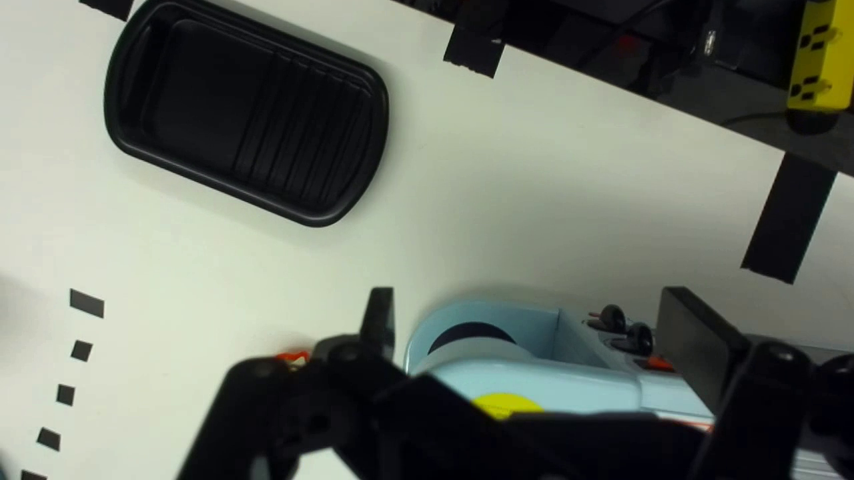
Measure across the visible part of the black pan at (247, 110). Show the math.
Real size ≈ 26.2 cm
Edges: (111, 55), (379, 162)
Size in the image = √((379 − 111)² + (162 − 55)²) = 289 px
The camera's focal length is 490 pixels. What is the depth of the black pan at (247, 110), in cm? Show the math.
Depth = focal length × real size / size in the image = 490 × 26.2 / 289 = 44.4 cm
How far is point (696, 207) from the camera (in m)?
0.460
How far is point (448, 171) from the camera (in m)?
0.469
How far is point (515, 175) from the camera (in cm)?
46.6
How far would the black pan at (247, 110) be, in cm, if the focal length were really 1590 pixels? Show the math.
Depth = focal length × real size / size in the image = 1590 × 26.2 / 289 = 144.1 cm
